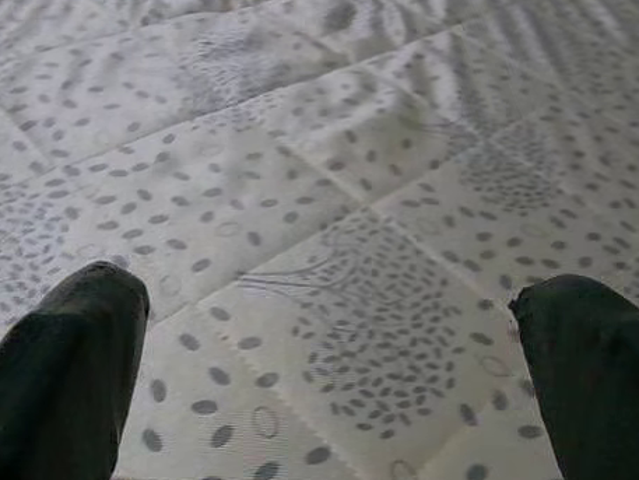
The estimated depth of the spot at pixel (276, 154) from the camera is 29.3 cm.
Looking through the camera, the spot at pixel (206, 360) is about 20.4 cm away.
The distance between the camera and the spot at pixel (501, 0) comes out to 48.3 cm.
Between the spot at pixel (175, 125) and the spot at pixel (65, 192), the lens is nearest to the spot at pixel (65, 192).
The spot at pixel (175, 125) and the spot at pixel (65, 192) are 7.1 cm apart.
